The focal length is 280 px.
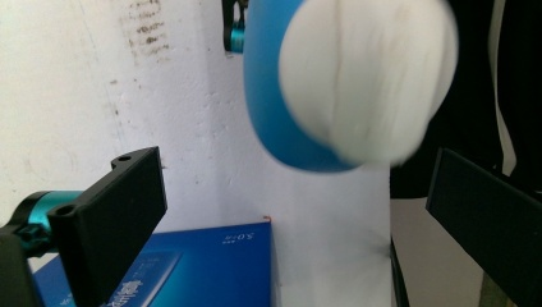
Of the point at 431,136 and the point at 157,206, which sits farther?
the point at 431,136

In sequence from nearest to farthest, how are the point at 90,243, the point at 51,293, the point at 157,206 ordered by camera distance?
the point at 90,243 → the point at 157,206 → the point at 51,293

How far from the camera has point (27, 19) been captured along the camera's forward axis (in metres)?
0.276

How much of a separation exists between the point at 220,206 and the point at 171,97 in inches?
5.27

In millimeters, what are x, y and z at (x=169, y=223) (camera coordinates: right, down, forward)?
(-122, 83, 332)

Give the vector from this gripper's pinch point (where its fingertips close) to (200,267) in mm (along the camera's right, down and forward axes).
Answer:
(-77, 100, 147)

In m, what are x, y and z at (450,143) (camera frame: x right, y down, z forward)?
(0.237, -0.013, 0.364)

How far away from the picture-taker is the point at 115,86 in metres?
0.292

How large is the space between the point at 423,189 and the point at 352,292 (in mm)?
184

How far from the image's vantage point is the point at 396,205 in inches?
39.70

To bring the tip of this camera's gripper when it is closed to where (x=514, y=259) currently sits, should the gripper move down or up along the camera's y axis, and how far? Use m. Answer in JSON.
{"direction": "down", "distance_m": 0.019}

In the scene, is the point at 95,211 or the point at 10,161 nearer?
the point at 95,211

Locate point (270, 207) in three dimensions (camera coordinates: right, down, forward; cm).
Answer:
(-0.1, 6.4, 32.7)

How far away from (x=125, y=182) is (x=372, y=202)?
30.1 centimetres

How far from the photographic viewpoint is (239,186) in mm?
320

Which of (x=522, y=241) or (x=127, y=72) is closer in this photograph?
(x=522, y=241)

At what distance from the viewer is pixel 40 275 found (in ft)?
0.911

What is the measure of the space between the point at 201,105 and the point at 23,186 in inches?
9.15

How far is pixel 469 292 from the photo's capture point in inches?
43.79

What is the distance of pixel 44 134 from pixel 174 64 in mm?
169

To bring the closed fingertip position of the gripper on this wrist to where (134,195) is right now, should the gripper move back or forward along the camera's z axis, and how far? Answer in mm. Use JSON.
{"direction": "back", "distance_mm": 34}

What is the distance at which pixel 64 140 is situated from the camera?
12.08 inches

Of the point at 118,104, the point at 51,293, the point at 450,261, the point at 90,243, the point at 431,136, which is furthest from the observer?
the point at 450,261

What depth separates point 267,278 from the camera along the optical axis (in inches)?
9.28

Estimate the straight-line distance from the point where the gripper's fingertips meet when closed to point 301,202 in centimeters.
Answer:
21.9

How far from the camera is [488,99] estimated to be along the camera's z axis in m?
0.334

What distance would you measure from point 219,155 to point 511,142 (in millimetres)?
362
